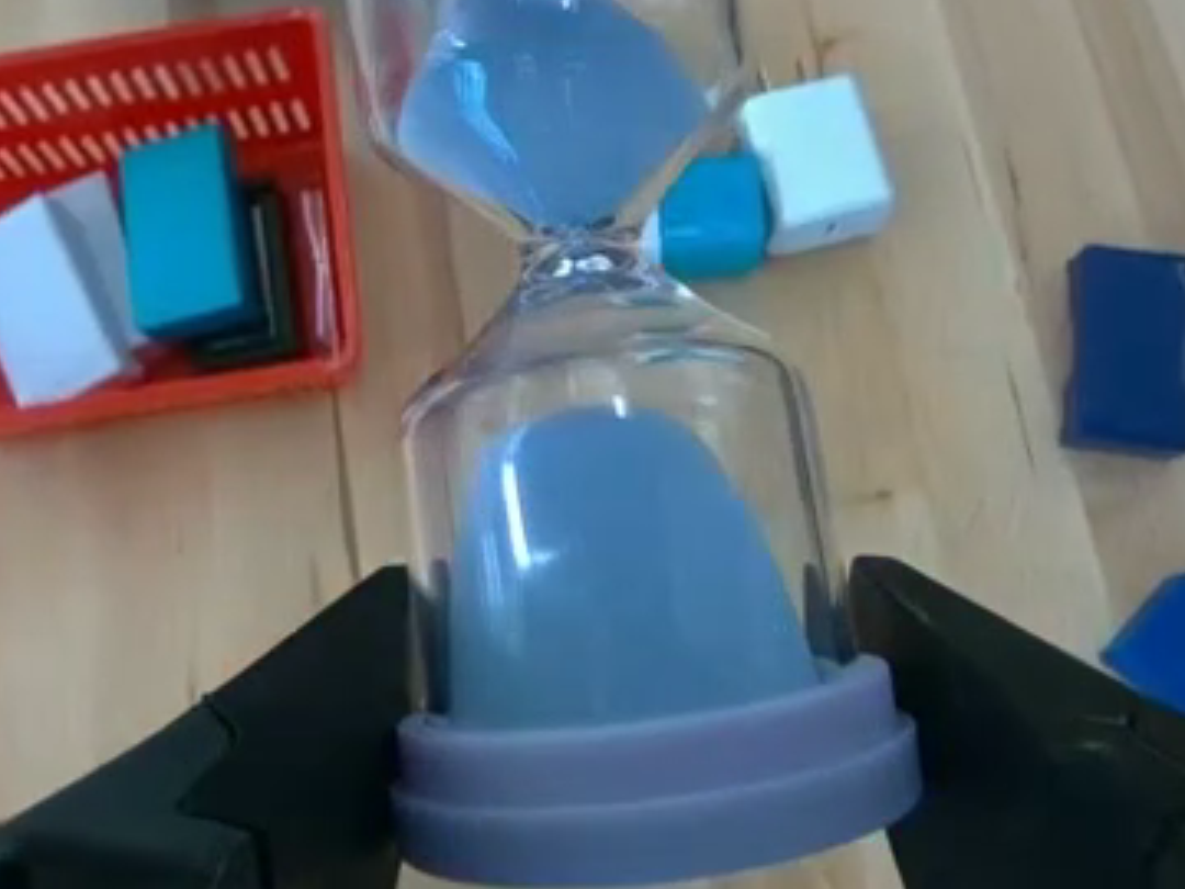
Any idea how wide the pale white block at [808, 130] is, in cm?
3.5

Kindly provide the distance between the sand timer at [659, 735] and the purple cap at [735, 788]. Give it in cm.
0.6

